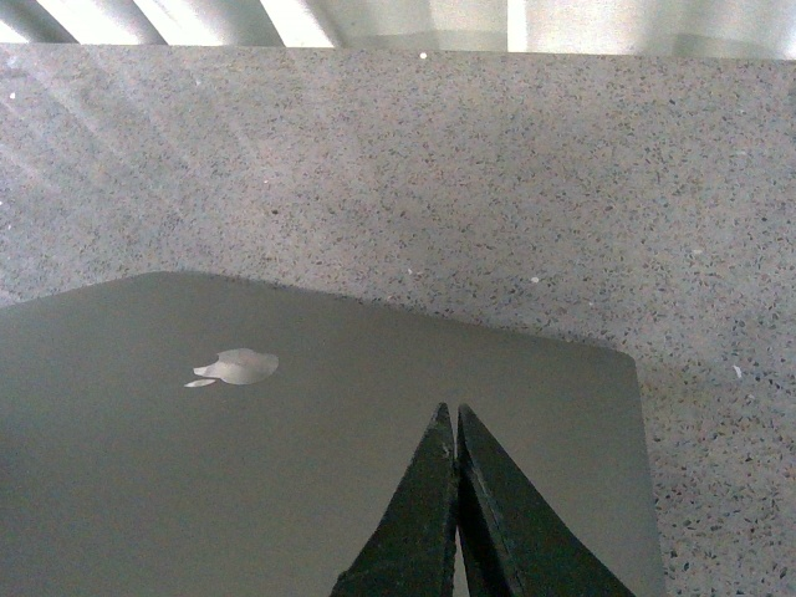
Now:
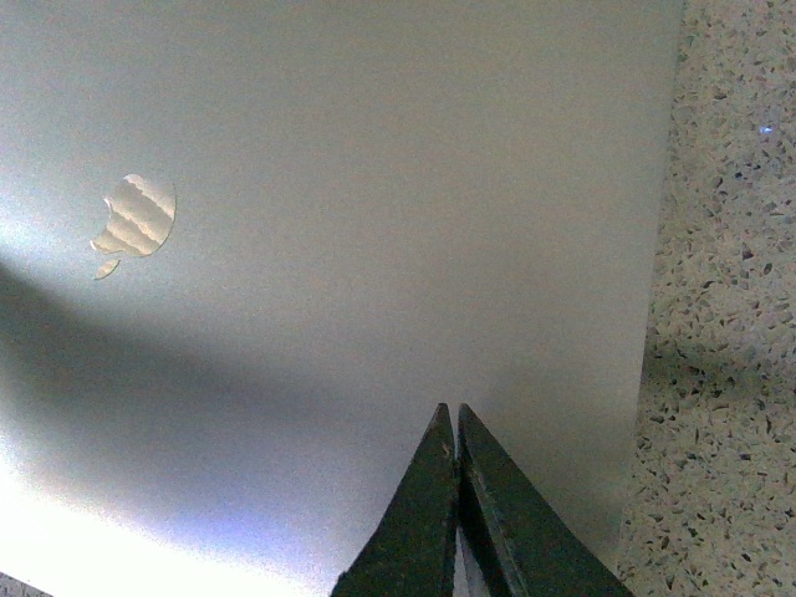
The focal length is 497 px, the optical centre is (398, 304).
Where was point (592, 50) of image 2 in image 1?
[577, 406]
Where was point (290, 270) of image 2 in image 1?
hidden
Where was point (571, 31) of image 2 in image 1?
[564, 394]
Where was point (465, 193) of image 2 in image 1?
hidden
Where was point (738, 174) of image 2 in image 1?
[667, 498]
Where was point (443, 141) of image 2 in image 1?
hidden
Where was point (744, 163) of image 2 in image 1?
[670, 491]
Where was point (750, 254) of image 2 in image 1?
[674, 556]
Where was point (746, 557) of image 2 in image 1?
out of view
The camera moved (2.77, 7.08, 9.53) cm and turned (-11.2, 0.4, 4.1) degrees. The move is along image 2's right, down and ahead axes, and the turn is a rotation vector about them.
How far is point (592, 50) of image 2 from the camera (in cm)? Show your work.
In image 1: (577, 406)
Lens distortion: small
Corrected for the turn = (577, 406) rotated by (11.2, -0.4, -4.1) degrees = (573, 295)
Shift in y = 295 − 50 = 245 px
Pixels from centre = 295 − 304 = -9 px
Depth = (focal length × move down − pixels from centre × move ahead) ÷ shift = (497 × 7.08 − (-9) × 9.53) ÷ 245 = (3518.76 − (-85.77)) ÷ 245 = 3604.53 ÷ 245 = 14.7 cm
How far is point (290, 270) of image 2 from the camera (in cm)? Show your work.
In image 1: hidden, so can't triangulate
Depth by eye ≈ 12.9 cm
